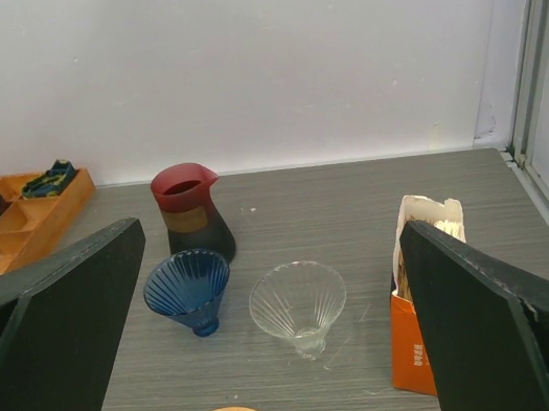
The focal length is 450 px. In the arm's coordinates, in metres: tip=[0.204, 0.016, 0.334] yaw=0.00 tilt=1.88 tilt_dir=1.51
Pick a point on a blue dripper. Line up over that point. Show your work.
Blue dripper: at (188, 287)
Spot straight below the gripper: below the picture
Offset right in the picture ≈ -0.147 m
Offset up in the picture ≈ 0.255 m
Picture right, in the arm's axes = (cos(yaw), sin(yaw)) = (cos(0.00), sin(0.00)) = (1.000, 0.000)
Picture up, in the arm's axes = (-sin(yaw), cos(yaw)) = (0.000, 1.000)
Move = offset right * picture right + offset up * picture up = -0.147 * (1.000, 0.000) + 0.255 * (0.000, 1.000) = (-0.147, 0.255) m
Target = tip + move = (0.204, 0.016) + (-0.147, 0.255) = (0.057, 0.271) m
Distance to move = sqrt((-0.147)^2 + 0.255^2) = 0.294 m
Lined up before moving (within 0.02 m)? 0.294 >= 0.02, so no
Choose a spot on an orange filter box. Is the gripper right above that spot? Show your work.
Orange filter box: at (406, 338)
Spot straight below the gripper: below the picture
Offset right in the picture ≈ 0.070 m
Offset up in the picture ≈ 0.128 m
Picture right, in the arm's axes = (cos(yaw), sin(yaw)) = (cos(0.00), sin(0.00)) = (1.000, 0.000)
Picture up, in the arm's axes = (-sin(yaw), cos(yaw)) = (0.000, 1.000)
Move = offset right * picture right + offset up * picture up = 0.070 * (1.000, 0.000) + 0.128 * (0.000, 1.000) = (0.070, 0.128) m
Target = tip + move = (0.204, 0.016) + (0.070, 0.128) = (0.274, 0.144) m
Distance to move = sqrt(0.070^2 + 0.128^2) = 0.146 m
Lined up (within 0.02 m)? 0.146 >= 0.02, so no
